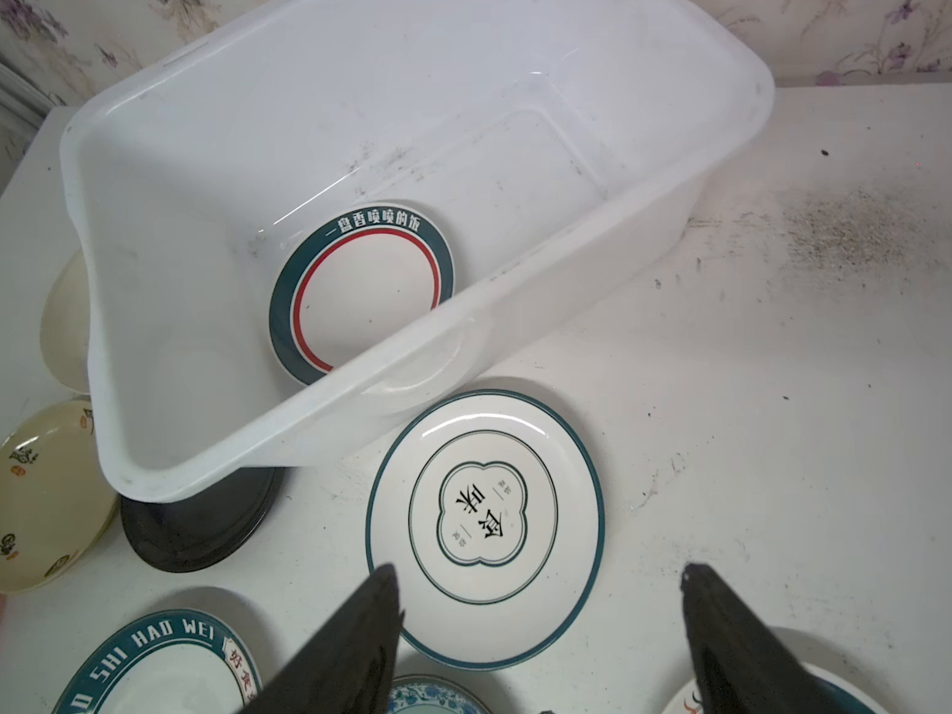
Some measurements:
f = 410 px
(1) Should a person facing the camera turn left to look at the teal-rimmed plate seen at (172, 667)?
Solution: No
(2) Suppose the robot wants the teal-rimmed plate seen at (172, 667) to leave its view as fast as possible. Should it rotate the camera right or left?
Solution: Right
